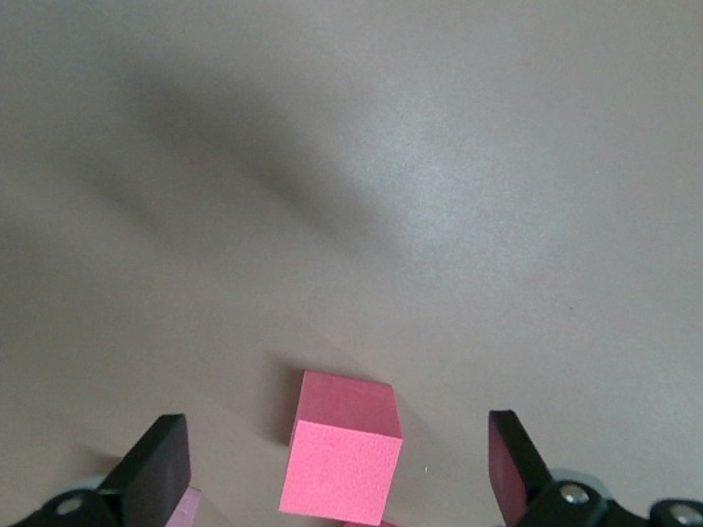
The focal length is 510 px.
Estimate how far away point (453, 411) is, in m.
0.350
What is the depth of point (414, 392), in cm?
34.5
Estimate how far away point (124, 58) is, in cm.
28.5
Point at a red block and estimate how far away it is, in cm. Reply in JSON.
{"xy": [348, 433], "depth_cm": 28.3}
